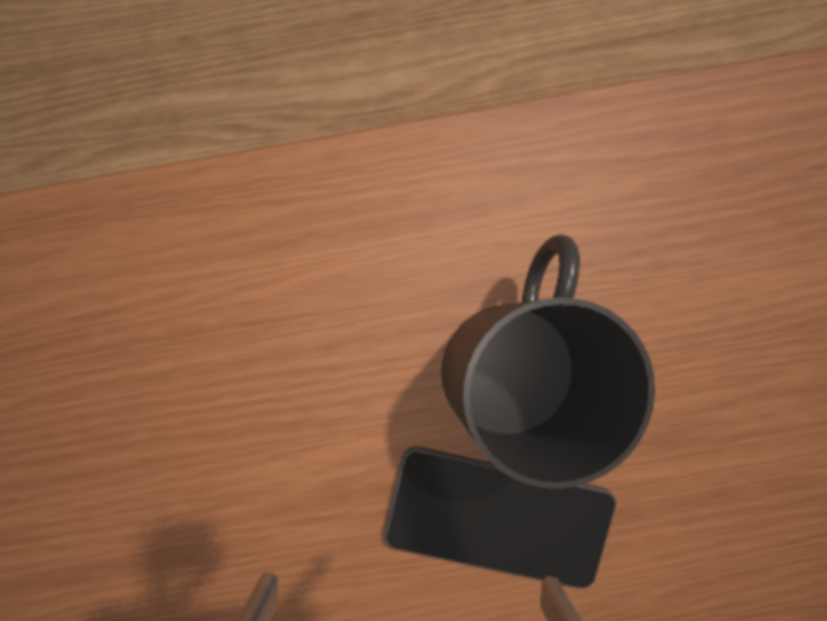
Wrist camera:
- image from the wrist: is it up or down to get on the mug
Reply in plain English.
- Go up.
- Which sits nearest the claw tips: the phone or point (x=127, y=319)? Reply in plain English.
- Go with the phone.
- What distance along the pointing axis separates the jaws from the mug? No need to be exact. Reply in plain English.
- Approx. 19 cm.
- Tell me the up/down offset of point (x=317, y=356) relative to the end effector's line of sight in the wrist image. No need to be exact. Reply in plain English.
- Estimate: 4 cm up.
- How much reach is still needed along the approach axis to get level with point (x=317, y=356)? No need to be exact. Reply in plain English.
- It's 20 cm.
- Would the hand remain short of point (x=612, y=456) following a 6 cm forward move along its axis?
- yes
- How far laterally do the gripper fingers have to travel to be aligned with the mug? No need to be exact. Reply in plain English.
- Something like 10 cm right.
